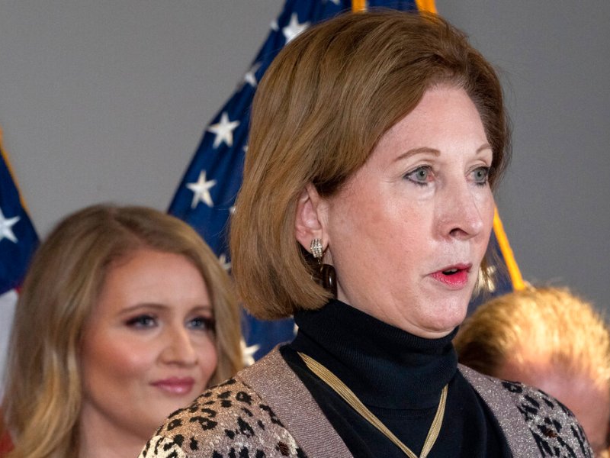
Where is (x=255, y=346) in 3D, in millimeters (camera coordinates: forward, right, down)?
(7321, -161, 380)

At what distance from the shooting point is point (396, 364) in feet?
10.6

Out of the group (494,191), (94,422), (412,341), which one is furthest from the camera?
(94,422)

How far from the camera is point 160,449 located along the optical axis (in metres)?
2.95

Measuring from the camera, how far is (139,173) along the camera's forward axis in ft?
26.0

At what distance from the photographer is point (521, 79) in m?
8.49

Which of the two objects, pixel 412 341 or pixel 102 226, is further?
pixel 102 226

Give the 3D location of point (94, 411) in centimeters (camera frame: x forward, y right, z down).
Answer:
(621, -58, 50)

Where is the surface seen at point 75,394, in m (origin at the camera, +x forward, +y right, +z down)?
(6.18, -0.62, 0.45)

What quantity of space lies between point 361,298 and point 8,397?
135 inches

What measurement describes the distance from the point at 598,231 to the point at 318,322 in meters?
5.41

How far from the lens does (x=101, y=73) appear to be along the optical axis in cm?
784

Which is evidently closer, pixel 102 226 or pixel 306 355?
pixel 306 355

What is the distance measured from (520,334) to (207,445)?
8.44 feet

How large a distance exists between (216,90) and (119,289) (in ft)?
6.30

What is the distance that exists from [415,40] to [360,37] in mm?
83

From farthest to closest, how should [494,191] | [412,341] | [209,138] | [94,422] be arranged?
[209,138]
[94,422]
[494,191]
[412,341]

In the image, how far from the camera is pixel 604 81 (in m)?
8.65

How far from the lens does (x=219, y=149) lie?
7388mm

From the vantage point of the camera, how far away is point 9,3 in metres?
7.68

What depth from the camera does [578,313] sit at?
218 inches

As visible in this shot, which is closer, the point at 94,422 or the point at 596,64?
the point at 94,422

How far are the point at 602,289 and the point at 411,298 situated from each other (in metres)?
5.58
